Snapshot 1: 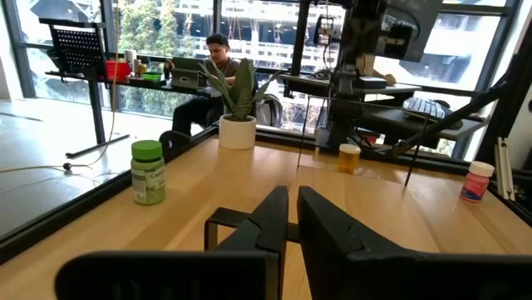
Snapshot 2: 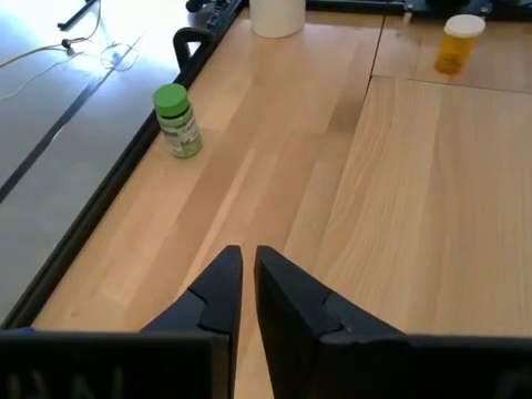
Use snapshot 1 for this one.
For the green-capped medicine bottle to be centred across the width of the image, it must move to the right.
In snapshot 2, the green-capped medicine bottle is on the left.
